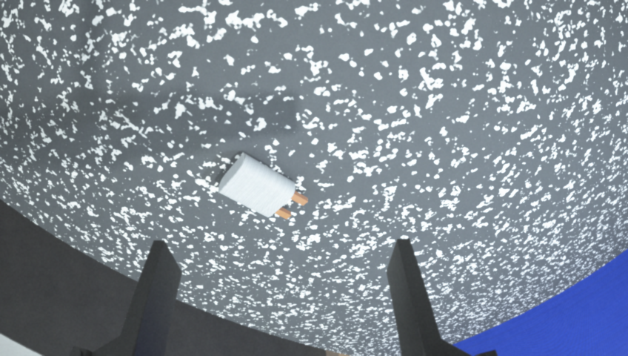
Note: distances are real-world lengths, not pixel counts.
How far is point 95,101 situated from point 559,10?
0.342 metres

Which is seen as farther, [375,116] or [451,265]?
[451,265]

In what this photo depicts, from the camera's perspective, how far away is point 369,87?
0.658 ft

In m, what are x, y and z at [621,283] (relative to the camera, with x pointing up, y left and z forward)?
(-0.222, -0.646, 0.415)

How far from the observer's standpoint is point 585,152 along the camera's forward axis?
0.246 m

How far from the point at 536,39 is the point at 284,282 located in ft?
1.158

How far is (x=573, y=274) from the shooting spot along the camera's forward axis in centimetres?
45.9

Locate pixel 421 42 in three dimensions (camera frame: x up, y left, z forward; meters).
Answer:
(0.085, -0.067, 0.179)

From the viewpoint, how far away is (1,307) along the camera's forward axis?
32.2 centimetres

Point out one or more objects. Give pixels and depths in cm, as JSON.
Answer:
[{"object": "charger", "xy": [259, 188], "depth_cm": 23.2}]

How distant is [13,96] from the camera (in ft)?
0.572

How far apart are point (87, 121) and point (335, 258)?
27.3 cm

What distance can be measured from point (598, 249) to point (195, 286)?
2.215ft

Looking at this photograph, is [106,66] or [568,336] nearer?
[106,66]

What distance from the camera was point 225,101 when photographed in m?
0.202

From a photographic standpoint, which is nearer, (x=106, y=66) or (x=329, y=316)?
(x=106, y=66)

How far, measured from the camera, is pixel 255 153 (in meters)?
0.234

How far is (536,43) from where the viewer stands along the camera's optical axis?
0.174 m
